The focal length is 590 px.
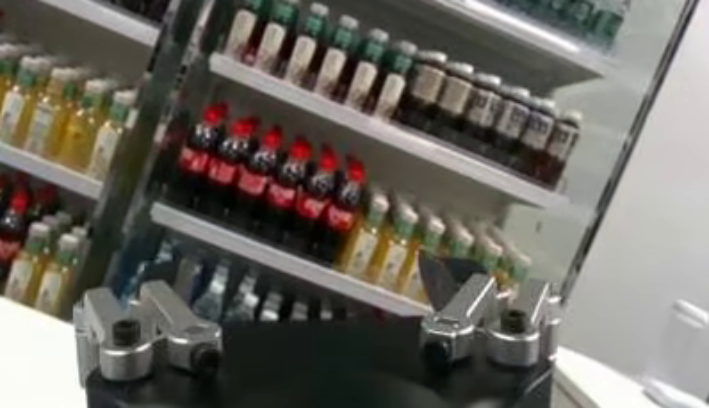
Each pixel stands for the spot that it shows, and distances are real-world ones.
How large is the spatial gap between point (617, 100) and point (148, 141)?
1034 millimetres

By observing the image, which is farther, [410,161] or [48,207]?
[410,161]

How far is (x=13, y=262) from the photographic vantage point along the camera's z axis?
1.29 m

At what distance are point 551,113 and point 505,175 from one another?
7.25 inches

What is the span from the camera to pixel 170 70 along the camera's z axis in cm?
117.0

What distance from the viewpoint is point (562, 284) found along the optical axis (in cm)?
134.0

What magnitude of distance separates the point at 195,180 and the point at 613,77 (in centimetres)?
99.6

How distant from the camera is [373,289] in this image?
1363mm

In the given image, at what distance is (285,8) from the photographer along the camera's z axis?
1301 millimetres

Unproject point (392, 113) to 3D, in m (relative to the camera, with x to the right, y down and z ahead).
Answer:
(0.087, -0.211, 1.371)

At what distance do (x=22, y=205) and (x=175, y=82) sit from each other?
474 millimetres

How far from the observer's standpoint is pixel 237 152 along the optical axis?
132.9 cm

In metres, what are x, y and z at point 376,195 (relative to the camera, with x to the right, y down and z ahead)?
(0.051, -0.022, 1.419)

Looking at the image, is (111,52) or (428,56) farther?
(111,52)

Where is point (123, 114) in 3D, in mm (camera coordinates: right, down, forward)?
(-516, -199, 1284)

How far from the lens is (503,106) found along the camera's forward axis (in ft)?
4.56

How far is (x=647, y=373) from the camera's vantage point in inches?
50.97

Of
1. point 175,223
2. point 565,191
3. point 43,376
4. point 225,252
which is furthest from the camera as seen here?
point 225,252

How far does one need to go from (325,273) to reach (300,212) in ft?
0.49

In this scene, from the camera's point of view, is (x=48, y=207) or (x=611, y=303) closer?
(x=48, y=207)

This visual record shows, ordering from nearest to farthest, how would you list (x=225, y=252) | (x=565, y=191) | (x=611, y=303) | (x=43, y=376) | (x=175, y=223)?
(x=43, y=376), (x=175, y=223), (x=565, y=191), (x=225, y=252), (x=611, y=303)

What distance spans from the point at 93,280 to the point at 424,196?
0.91m

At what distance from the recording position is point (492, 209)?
5.763 ft
